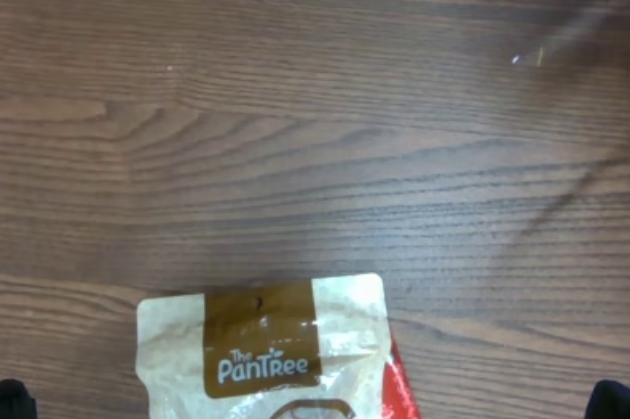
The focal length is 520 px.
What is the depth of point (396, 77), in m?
0.348
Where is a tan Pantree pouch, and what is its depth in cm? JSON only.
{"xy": [262, 356], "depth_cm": 30.7}
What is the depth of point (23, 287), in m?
0.341
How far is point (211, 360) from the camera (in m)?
0.308
